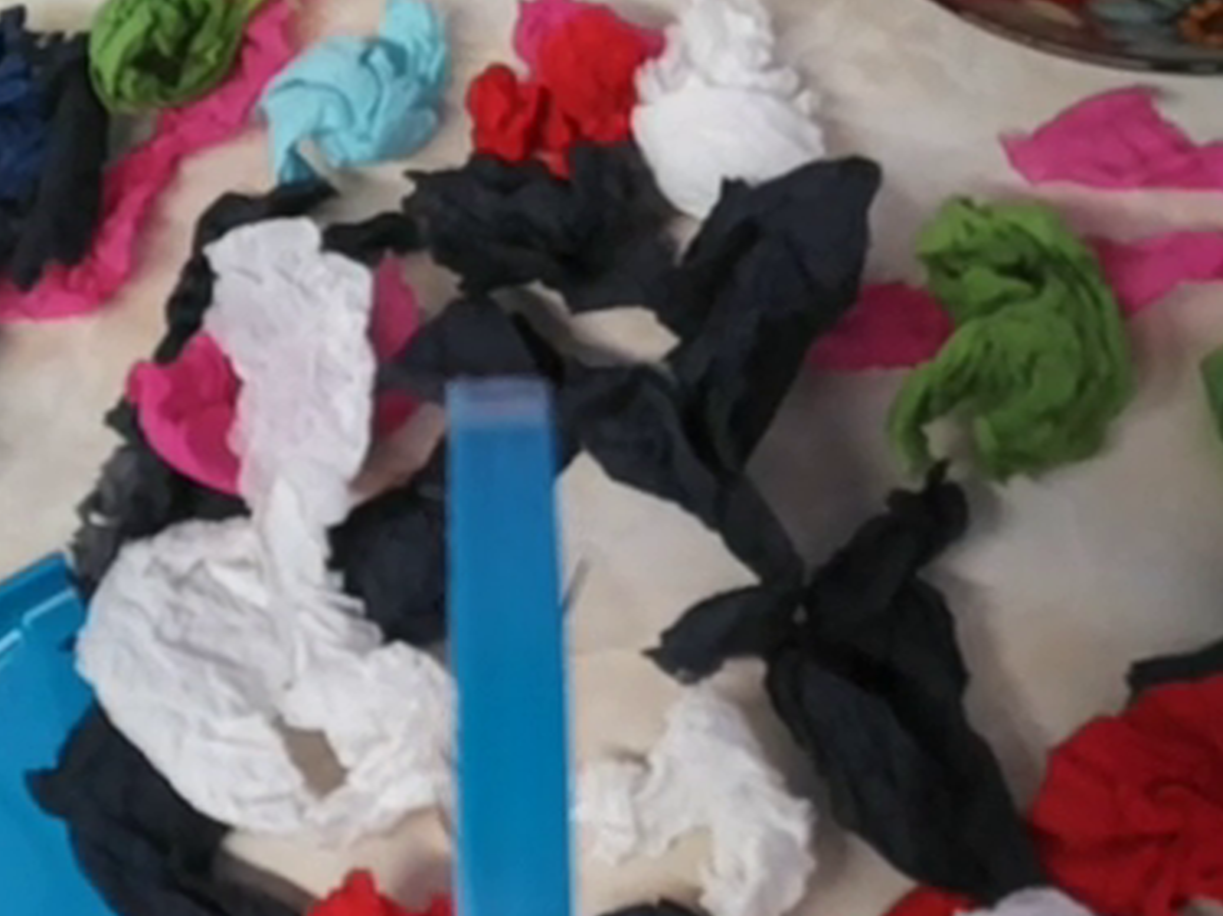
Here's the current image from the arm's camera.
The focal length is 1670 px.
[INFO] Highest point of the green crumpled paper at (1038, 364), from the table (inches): 1.2
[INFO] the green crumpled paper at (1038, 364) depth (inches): 10.5
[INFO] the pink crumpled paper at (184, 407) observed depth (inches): 11.7
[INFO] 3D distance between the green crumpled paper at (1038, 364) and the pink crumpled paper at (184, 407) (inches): 5.8
